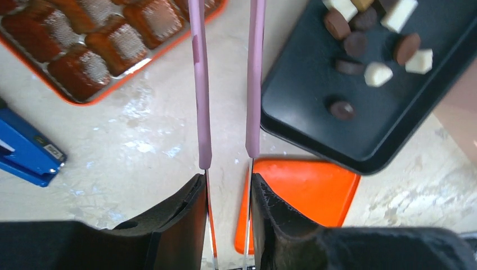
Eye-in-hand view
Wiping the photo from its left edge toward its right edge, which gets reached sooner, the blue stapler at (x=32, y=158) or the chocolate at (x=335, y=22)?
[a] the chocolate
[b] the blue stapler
b
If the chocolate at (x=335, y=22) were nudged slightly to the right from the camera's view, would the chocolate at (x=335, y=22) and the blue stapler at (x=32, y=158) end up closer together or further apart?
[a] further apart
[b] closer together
a
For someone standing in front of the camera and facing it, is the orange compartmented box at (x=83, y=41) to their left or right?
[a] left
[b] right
b
